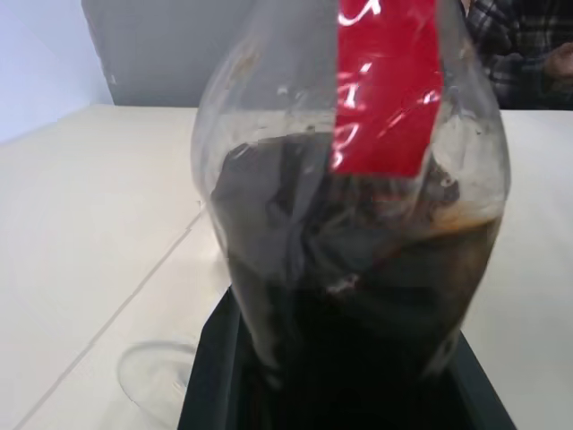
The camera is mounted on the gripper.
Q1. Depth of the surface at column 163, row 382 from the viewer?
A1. The surface at column 163, row 382 sits about 18.5 centimeters away.

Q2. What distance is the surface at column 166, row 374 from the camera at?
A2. Around 18.9 centimeters.

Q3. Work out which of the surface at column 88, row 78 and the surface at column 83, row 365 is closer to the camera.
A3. The nearer one is the surface at column 83, row 365.

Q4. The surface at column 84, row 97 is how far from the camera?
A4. Around 68.2 centimeters.

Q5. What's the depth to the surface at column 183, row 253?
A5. It's 28.6 centimeters away.

